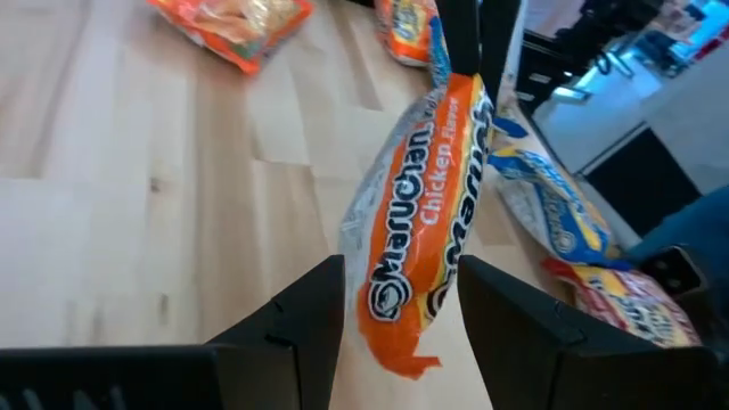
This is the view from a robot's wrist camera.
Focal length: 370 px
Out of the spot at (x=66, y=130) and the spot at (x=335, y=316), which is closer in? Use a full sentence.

Of the spot at (x=335, y=316) and the spot at (x=66, y=130), the one nearer the lens is the spot at (x=335, y=316).

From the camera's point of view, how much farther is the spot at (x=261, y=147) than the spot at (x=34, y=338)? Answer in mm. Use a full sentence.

Subtracting the depth of the spot at (x=34, y=338) from that of the spot at (x=261, y=147) gives 120 mm.

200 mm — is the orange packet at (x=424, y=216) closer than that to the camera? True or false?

True.

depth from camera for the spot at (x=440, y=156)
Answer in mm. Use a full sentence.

Along the camera's viewing axis, the spot at (x=440, y=156) is 121 mm out.

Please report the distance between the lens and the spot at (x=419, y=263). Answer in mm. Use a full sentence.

The camera is separated from the spot at (x=419, y=263) by 112 mm.

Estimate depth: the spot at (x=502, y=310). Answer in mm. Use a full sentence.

The depth at the spot at (x=502, y=310) is 78 mm.

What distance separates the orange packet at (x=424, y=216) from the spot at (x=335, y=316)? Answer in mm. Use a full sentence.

Going straight from the orange packet at (x=424, y=216) to the spot at (x=335, y=316) covers 43 mm.

